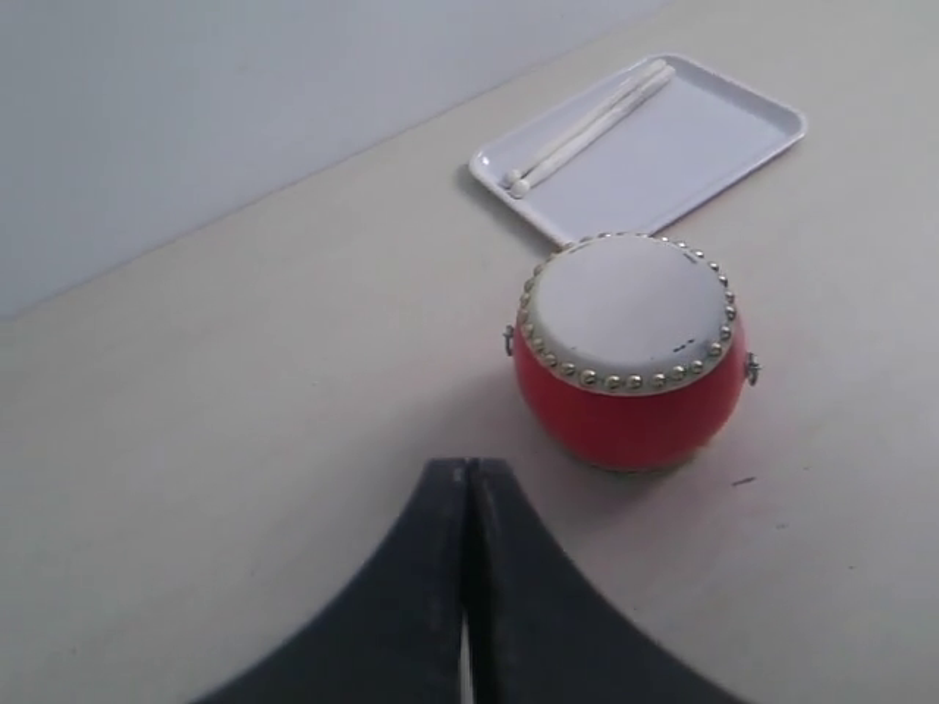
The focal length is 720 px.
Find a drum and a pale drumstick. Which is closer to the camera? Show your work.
Drum: at (634, 363), depth ≈ 38.2 cm
Pale drumstick: at (546, 169), depth ≈ 64.6 cm
Depths: 38.2 < 64.6
Closer to the camera: drum
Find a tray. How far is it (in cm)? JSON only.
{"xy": [709, 131], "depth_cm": 65.4}
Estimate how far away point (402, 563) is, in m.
0.083
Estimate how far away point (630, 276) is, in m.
0.421
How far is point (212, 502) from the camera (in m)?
0.493
